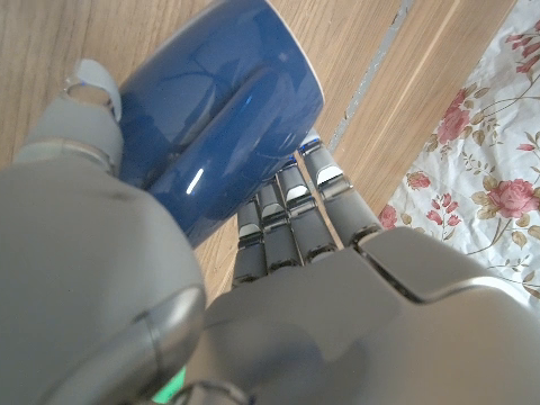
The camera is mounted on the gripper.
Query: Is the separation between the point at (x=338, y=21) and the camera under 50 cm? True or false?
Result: true
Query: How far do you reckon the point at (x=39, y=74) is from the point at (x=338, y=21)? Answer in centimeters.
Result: 25.2
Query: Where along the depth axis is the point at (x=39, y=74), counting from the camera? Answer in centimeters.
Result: 16.0
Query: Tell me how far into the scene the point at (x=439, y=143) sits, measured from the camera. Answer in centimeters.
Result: 47.1
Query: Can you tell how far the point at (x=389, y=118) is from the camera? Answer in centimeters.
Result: 38.7
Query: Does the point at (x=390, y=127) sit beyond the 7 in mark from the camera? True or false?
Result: true
